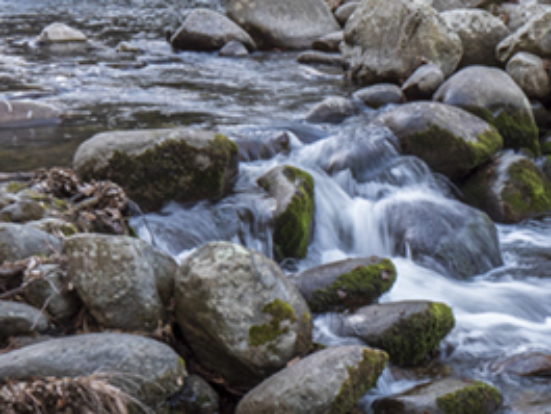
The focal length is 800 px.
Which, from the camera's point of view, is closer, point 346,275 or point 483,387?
point 483,387

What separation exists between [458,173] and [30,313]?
5.47 meters

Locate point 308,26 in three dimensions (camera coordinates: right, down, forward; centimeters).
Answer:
(81, -347, 1662)

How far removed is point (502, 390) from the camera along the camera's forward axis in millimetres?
5574

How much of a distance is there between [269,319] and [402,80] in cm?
728

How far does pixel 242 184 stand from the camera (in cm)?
836

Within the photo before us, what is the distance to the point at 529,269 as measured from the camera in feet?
25.5

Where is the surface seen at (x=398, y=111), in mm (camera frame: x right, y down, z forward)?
(1488, -1126, 9693)

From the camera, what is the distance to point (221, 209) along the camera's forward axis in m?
7.80

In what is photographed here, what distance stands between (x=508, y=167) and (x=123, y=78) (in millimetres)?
6627

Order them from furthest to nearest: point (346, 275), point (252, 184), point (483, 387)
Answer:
point (252, 184)
point (346, 275)
point (483, 387)

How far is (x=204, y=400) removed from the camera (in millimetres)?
5355

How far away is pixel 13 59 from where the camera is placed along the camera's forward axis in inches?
583

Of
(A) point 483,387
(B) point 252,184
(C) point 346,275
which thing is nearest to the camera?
(A) point 483,387

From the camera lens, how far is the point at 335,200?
852 cm

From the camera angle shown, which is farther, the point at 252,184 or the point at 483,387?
the point at 252,184

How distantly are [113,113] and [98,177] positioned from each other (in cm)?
376

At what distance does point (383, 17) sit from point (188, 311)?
7950 mm

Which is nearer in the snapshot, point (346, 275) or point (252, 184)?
point (346, 275)

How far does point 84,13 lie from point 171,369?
16.9 meters

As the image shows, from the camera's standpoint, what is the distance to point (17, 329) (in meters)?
5.24

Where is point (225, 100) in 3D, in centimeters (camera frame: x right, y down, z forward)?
(-54, -141, 1192)

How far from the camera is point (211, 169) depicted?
306 inches
